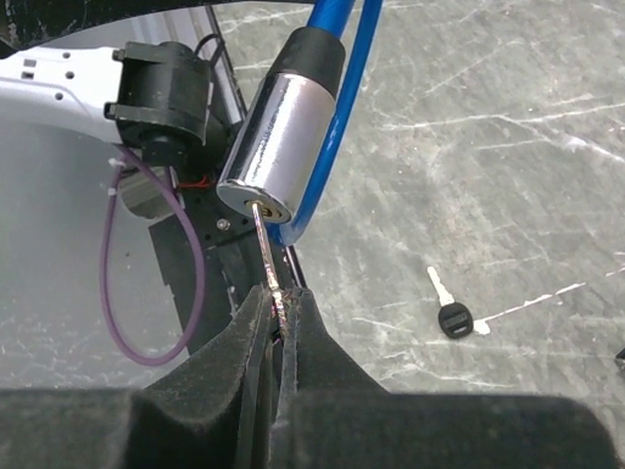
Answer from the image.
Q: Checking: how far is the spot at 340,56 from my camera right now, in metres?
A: 0.167
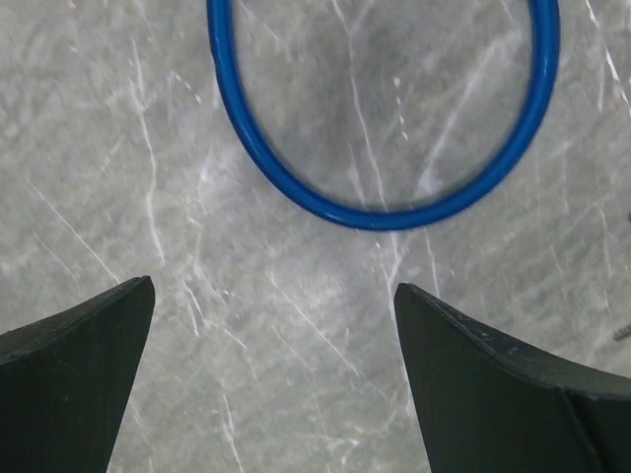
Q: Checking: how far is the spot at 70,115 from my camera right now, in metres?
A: 0.240
